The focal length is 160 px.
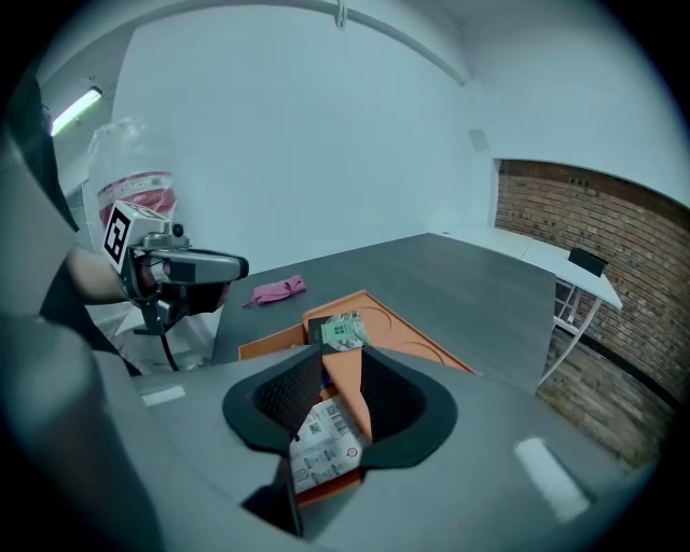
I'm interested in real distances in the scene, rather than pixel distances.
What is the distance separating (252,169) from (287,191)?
0.154 meters

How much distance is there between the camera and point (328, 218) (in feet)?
2.310

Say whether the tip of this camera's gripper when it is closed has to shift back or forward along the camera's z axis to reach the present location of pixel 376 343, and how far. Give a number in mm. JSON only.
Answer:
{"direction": "forward", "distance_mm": 110}

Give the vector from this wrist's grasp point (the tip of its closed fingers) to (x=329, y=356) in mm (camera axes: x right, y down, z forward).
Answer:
(-14, 66, 97)

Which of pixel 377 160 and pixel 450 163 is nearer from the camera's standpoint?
pixel 377 160

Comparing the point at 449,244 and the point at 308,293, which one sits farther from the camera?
the point at 449,244

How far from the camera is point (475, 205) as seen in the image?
1.155 meters

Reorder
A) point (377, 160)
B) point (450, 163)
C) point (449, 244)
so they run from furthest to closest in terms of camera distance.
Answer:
point (450, 163) > point (449, 244) > point (377, 160)

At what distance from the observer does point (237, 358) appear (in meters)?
0.270

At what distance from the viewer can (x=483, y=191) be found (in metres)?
1.078

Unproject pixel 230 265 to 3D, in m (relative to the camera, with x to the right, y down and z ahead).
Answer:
(-0.118, -0.002, 0.148)

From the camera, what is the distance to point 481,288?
1.343 ft

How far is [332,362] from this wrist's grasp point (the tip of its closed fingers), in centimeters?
11.2

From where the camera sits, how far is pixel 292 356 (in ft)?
0.261

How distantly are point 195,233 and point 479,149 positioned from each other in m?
1.977

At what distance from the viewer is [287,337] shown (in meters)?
0.267

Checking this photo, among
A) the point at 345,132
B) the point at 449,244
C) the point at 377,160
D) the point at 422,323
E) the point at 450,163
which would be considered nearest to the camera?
the point at 422,323

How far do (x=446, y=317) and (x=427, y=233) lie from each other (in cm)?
82.1

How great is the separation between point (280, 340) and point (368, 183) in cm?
73.8

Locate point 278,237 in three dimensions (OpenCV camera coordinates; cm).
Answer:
(-27.2, -12.5, 64.0)

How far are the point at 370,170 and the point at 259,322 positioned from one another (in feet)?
2.508

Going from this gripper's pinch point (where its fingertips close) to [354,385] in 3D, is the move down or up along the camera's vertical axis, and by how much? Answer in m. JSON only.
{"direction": "down", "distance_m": 0.081}

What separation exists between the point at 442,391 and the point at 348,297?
25.5 centimetres

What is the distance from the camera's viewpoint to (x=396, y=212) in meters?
0.858

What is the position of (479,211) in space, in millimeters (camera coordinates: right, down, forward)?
(1183, -494, 1158)

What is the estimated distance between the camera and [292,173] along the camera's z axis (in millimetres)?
569

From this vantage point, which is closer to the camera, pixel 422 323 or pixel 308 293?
pixel 422 323
